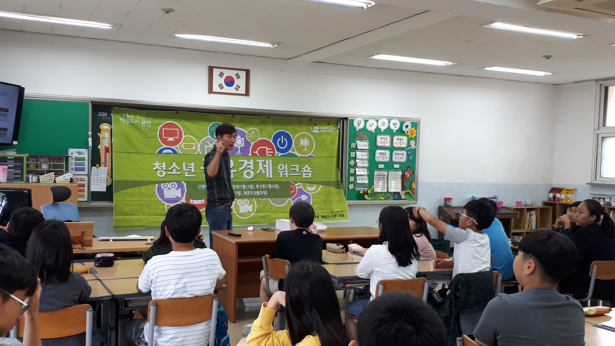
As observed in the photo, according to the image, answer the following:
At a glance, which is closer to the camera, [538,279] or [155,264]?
[538,279]

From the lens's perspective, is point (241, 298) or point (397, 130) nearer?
point (241, 298)

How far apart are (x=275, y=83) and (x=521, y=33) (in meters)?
2.89

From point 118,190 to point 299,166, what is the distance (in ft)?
7.80

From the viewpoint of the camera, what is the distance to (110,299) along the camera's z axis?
2719 millimetres

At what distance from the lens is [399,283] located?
3.14 meters

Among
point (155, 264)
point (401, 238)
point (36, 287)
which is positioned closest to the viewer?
point (36, 287)

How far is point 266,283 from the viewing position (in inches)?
154

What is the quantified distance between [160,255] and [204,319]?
0.44 meters

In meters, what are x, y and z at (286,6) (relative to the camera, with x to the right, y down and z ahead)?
(-0.18, -1.43, 4.30)

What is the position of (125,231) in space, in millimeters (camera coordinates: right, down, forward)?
(-2171, 698, 5781)

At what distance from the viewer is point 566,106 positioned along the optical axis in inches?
331

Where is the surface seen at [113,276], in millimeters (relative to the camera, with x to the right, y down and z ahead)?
(-1276, 680, 3181)

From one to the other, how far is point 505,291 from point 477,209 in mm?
1163

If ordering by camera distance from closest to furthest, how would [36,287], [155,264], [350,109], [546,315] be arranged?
1. [36,287]
2. [546,315]
3. [155,264]
4. [350,109]

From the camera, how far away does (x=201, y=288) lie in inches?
104

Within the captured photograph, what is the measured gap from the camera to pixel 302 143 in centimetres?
677

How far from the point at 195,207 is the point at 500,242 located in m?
2.43

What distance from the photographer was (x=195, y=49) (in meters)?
5.96

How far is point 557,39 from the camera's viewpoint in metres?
5.36

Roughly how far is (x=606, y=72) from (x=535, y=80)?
3.35ft

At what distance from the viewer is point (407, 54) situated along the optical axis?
628 centimetres

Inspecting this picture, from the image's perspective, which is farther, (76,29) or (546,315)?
(76,29)
